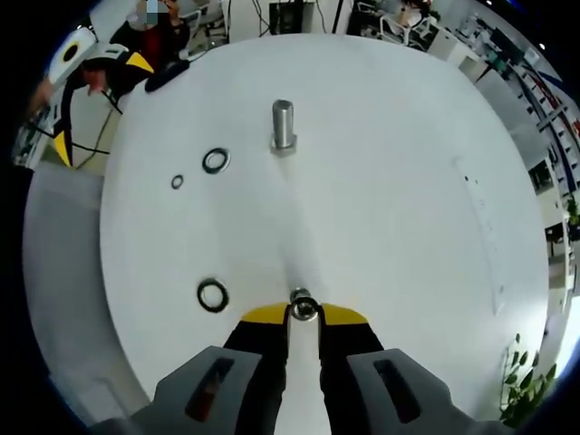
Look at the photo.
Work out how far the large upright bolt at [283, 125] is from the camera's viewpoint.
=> 167 mm
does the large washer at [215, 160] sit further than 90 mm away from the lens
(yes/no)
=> yes
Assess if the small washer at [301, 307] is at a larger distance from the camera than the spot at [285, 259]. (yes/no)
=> no
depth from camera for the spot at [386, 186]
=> 207 mm
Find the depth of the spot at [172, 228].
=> 182 mm
